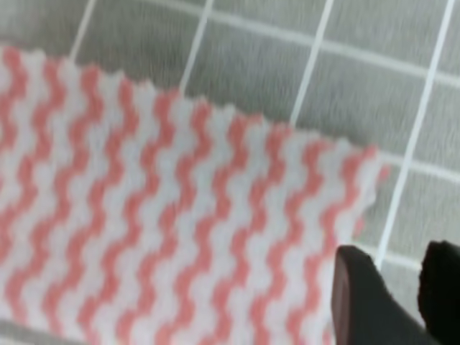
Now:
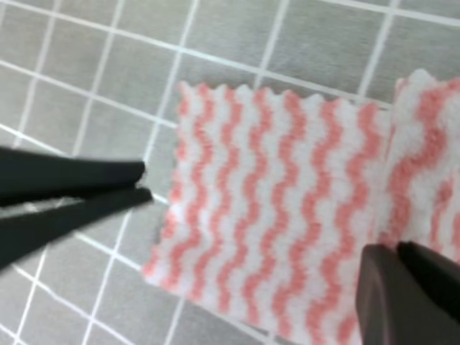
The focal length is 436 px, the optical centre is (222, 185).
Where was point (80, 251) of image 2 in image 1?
out of view
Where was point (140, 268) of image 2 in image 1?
out of view
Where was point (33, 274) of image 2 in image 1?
out of view
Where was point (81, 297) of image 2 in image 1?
out of view
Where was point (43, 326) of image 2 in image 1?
out of view
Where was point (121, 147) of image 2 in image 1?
out of view
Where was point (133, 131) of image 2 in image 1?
out of view
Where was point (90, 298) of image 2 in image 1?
out of view
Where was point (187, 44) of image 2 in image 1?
out of view
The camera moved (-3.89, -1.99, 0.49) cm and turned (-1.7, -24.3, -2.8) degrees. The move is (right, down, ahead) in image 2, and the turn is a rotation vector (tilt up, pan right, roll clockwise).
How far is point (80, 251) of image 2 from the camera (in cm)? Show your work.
In image 1: out of view, so can't triangulate
Depth ≈ 24.2 cm
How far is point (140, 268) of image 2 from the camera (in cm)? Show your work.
In image 1: out of view, so can't triangulate
Depth ≈ 22.5 cm
